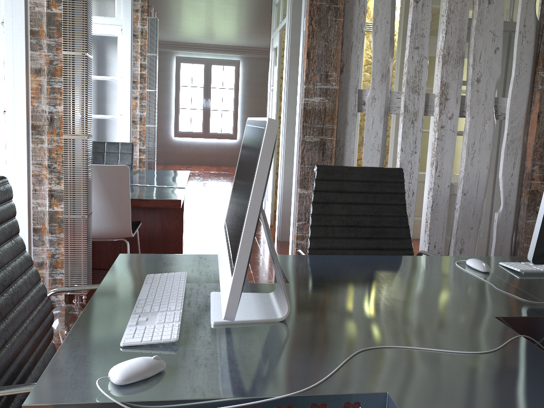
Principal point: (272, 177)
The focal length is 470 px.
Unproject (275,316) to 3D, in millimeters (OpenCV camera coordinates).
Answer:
(10, 336, 1140)

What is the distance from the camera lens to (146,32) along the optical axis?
5250 mm

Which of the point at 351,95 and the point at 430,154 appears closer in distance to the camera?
the point at 351,95

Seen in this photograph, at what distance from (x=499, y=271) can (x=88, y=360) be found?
134cm

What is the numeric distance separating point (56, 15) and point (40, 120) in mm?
503

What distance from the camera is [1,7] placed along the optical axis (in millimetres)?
2217

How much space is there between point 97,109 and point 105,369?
17.1 ft

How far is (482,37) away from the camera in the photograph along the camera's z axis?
2480 millimetres

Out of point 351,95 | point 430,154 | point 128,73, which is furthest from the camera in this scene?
point 128,73

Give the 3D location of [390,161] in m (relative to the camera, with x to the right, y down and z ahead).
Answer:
(1.26, -0.18, 5.00)

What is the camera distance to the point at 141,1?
5.20 meters

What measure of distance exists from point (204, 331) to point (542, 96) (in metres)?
2.30

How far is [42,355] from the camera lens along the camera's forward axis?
4.49 feet

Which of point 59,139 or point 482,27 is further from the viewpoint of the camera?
point 482,27

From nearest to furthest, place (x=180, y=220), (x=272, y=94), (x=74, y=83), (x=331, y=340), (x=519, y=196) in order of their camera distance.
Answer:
(x=331, y=340), (x=74, y=83), (x=519, y=196), (x=180, y=220), (x=272, y=94)

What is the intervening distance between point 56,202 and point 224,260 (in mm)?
1523

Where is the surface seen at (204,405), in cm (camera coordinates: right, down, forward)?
(-12, 39, 81)

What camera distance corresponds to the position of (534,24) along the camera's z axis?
2.51 metres

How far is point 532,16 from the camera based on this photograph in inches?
98.5

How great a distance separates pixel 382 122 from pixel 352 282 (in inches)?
49.0

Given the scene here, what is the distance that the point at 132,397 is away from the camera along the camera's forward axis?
2.63ft

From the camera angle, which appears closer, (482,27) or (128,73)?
(482,27)

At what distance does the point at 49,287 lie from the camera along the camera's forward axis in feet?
7.83
